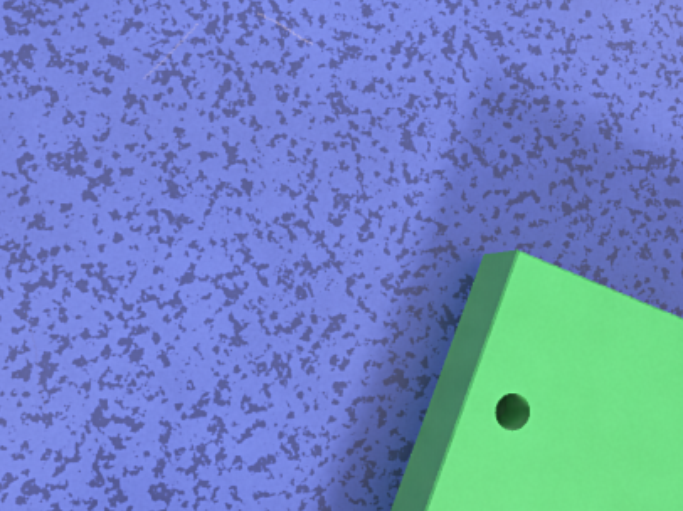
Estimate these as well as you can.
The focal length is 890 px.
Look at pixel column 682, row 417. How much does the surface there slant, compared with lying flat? 0°
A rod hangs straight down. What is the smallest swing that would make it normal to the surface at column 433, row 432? 90°
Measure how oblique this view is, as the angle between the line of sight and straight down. 8°
